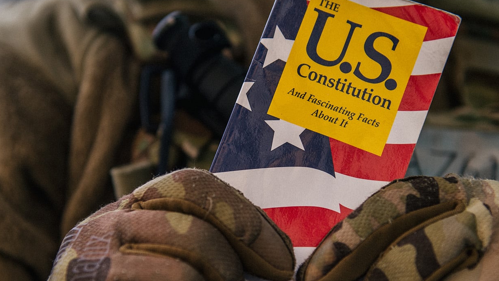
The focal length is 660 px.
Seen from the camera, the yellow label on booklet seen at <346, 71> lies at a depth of 35 cm.
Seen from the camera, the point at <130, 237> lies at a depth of 31 cm.
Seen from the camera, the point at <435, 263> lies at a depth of 31 cm.
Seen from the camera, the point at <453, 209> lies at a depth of 33 cm.
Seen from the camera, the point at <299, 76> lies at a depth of 35 cm.
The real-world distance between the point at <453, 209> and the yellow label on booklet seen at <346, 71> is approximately 9 cm.
